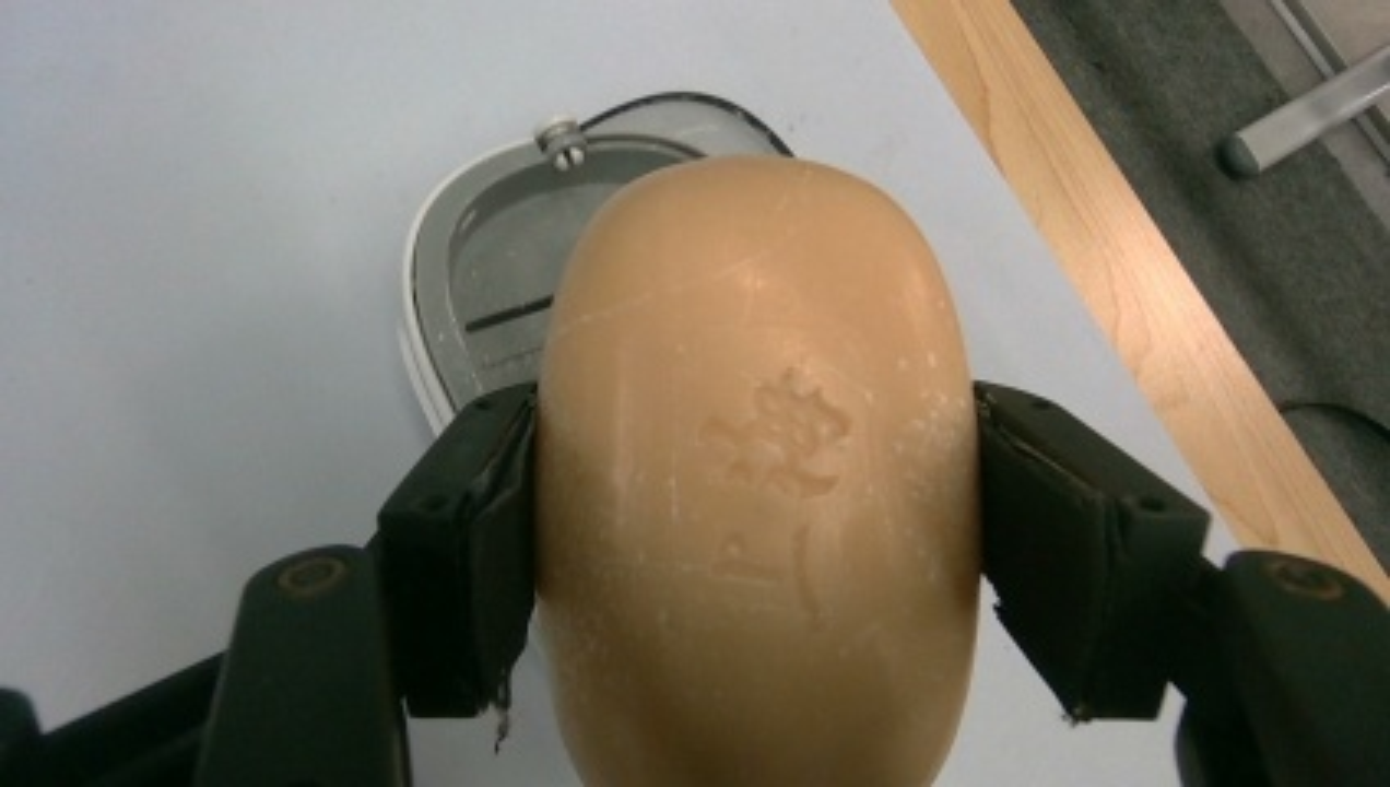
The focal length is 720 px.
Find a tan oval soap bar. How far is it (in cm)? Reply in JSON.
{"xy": [758, 486], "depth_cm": 7.5}
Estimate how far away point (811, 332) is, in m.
0.080
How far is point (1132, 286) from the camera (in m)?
0.244
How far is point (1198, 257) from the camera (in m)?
0.988
